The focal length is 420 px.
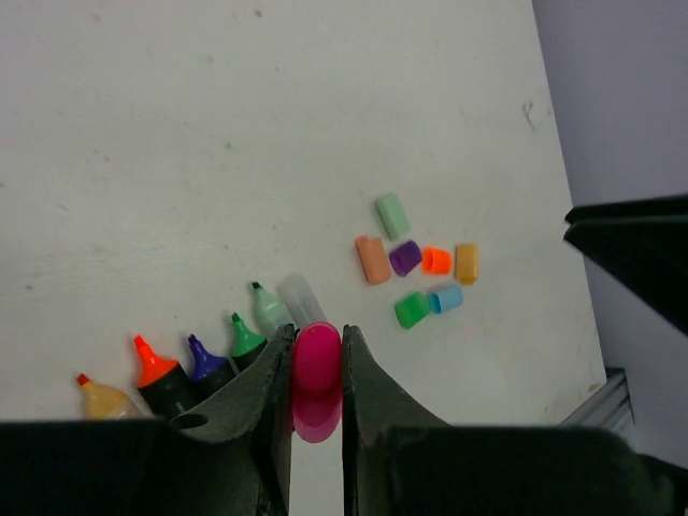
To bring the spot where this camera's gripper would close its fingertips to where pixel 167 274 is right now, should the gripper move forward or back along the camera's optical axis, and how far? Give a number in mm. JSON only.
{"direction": "forward", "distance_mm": 129}

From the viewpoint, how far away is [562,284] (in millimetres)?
628

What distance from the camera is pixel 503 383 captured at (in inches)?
19.75

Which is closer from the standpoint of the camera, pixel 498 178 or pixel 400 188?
pixel 400 188

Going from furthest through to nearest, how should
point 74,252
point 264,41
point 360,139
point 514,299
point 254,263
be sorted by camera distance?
point 514,299
point 360,139
point 264,41
point 254,263
point 74,252

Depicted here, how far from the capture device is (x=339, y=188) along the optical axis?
1.242 feet

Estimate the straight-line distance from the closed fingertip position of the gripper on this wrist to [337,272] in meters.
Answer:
0.22

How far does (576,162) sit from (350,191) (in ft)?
1.71

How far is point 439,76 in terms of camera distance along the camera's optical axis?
0.50m

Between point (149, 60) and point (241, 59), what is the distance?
72mm

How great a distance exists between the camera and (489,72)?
57.4 centimetres

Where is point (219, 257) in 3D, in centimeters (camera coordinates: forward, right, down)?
(30.1, -9.4, -0.3)

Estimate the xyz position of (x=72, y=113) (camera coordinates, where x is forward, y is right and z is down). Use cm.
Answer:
(25.4, -17.0, -9.1)

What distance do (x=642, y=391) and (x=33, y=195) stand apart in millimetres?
858

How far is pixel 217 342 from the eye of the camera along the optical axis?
0.959 feet

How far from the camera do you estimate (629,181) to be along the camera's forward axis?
0.66 m

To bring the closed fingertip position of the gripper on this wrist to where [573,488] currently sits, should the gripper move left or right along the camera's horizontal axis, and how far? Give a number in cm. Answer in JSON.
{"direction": "right", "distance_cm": 2.5}

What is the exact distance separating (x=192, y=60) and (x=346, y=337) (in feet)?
0.90

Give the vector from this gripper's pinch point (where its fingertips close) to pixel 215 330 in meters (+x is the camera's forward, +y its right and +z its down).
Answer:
(0.145, -0.086, 0.024)

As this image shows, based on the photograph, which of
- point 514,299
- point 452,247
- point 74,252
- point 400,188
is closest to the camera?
point 74,252

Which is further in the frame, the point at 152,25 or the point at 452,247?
the point at 452,247

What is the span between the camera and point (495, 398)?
0.49 meters

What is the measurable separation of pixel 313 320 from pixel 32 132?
21.5cm

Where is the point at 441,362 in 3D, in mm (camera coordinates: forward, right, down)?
(436, 94, 106)

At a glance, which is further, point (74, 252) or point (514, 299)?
point (514, 299)

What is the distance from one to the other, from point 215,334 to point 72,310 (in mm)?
88

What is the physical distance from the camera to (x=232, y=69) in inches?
12.86
